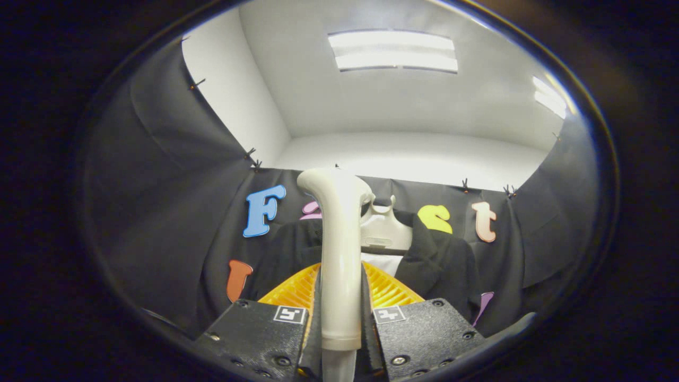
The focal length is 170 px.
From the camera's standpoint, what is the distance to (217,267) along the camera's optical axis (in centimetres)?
26.3

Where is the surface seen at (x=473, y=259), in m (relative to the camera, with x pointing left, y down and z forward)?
(-0.102, 0.056, 0.100)

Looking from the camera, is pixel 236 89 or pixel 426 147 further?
pixel 426 147

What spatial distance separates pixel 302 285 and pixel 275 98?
1.03 meters

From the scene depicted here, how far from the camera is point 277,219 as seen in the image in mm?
343

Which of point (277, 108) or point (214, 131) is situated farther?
point (277, 108)

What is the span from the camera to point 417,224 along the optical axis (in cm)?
12.3

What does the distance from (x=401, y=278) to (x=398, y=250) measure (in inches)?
1.06

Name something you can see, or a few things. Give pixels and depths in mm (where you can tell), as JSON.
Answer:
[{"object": "garment steamer", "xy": [339, 265]}, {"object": "dark jacket", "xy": [441, 265], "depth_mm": 97}, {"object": "pale hanger", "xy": [384, 231]}]

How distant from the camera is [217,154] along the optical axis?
0.33m

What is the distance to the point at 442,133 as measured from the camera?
2.771 feet

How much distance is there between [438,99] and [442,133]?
0.27 metres

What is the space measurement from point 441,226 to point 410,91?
0.74m

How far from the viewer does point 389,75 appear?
0.58m

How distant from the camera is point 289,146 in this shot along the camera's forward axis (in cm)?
101.0

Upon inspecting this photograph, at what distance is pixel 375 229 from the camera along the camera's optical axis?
130 mm

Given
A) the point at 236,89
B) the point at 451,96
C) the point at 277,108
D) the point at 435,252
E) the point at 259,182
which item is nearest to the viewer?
the point at 435,252

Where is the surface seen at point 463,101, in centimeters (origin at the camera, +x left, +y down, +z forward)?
(-60.8, -56.6, 58.4)
